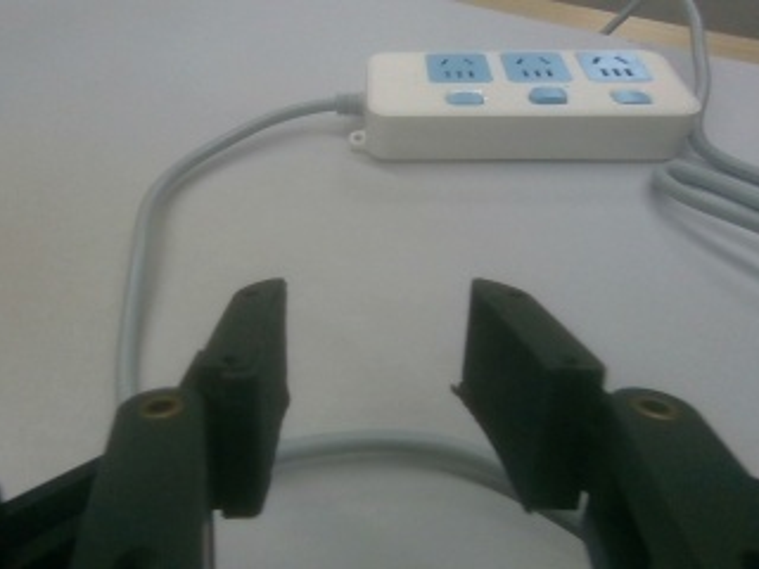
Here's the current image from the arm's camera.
How much distance separates the camera from the power strip at (463, 105) in cm? Number only.
Answer: 26.0
Okay, and how long is the power strip at (463, 105) in cm? Number only.
Answer: 16.4
